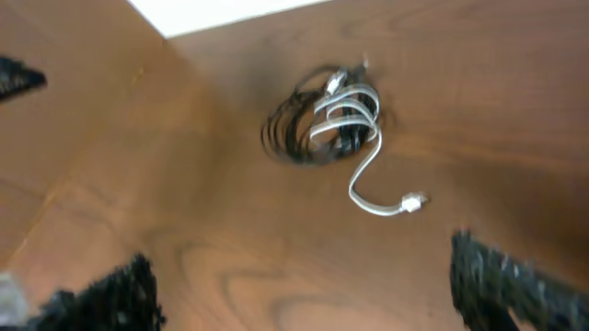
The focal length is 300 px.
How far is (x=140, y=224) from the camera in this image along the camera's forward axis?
563 mm

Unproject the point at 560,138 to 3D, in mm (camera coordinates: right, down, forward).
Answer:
(264, -25, 289)

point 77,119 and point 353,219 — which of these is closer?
point 353,219

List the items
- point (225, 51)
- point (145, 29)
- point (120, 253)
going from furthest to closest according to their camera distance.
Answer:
1. point (145, 29)
2. point (225, 51)
3. point (120, 253)

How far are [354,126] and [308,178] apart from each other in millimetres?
95

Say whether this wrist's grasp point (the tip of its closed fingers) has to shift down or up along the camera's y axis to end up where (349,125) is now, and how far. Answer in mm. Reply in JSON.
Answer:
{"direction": "up", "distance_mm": 86}

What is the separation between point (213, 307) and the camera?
39.4cm

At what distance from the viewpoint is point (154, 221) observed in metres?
0.548

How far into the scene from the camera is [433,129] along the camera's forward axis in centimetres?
36.0

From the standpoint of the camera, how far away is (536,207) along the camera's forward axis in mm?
273

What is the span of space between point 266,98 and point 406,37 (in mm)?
255

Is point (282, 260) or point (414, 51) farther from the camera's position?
point (414, 51)

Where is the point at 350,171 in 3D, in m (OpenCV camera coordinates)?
(0.077, 0.010, 0.391)

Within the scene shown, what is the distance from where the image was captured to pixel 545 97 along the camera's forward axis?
1.033ft

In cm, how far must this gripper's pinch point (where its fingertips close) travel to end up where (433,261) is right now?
25.1

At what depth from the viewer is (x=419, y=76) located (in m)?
0.409

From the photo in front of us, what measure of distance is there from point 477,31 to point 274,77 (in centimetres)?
33.2

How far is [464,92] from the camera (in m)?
0.364

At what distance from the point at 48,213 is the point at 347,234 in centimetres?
84.1

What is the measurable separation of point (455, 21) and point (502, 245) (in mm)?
320

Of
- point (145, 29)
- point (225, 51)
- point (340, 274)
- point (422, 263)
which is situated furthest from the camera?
point (145, 29)

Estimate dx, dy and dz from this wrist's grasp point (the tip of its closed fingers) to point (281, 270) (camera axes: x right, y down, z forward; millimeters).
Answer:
(-13, 98, 277)

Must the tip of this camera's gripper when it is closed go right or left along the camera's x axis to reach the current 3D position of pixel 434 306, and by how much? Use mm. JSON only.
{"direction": "right", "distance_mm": 133}

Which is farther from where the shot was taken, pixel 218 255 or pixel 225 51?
pixel 225 51

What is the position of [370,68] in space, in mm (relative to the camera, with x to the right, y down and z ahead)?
(122, -148, 461)

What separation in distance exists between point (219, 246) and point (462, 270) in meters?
0.396

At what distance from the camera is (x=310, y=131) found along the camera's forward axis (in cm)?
46.0
